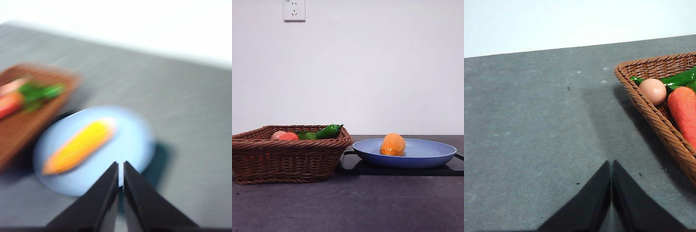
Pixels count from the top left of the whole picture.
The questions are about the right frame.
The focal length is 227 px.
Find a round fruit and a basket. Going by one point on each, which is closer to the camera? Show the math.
Round fruit: pixel (653, 90), depth ≈ 35.2 cm
Basket: pixel (668, 134), depth ≈ 23.4 cm
Depths: 23.4 < 35.2
Closer to the camera: basket
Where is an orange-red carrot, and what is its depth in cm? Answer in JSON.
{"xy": [688, 117], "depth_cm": 29.4}
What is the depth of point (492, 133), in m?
0.349
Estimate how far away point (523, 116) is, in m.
0.385
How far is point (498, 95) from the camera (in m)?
0.454
